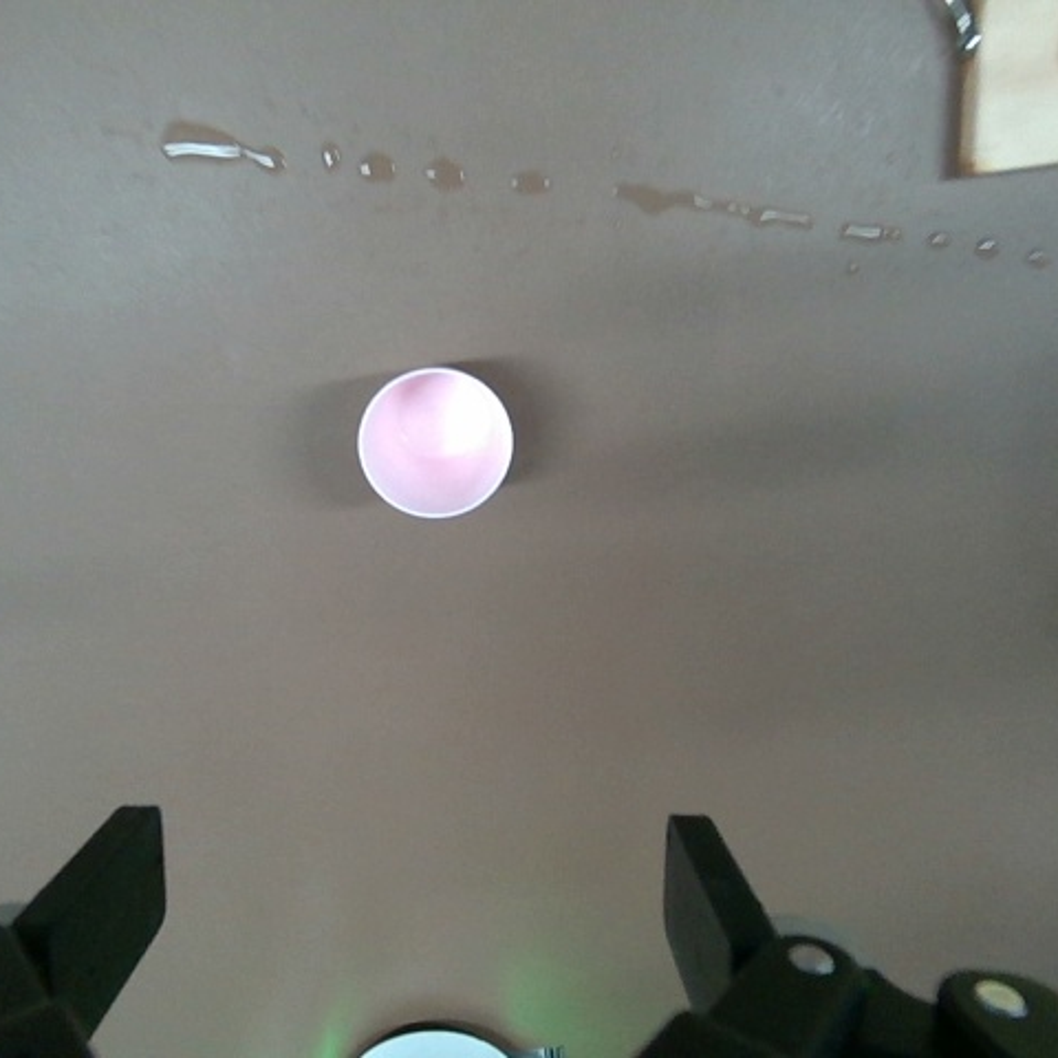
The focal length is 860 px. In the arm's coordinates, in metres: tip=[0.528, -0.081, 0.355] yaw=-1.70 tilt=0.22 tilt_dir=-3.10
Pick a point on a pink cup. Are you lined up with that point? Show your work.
Pink cup: pixel (435, 430)
Spot straight below the gripper: (428, 465)
Error right in the picture: about 0.005 m
Error up in the picture: about 0.018 m
Picture right, in the arm's axes = (cos(yaw), sin(yaw)) = (cos(-1.70), sin(-1.70)) = (-0.129, -0.992)
Picture up, in the arm's axes = (-sin(yaw), cos(yaw)) = (0.992, -0.129)
Move = error right * picture right + error up * picture up = 0.005 * (-0.129, -0.992) + 0.018 * (0.992, -0.129) = (0.017, -0.007) m
Target = tip + move = (0.528, -0.081) + (0.017, -0.007) = (0.545, -0.088) m
Length of the move = sqrt(0.017^2 + (-0.007)^2) = 0.018 m
Lined up (within 0.02 m)? 0.018 < 0.02, so yes
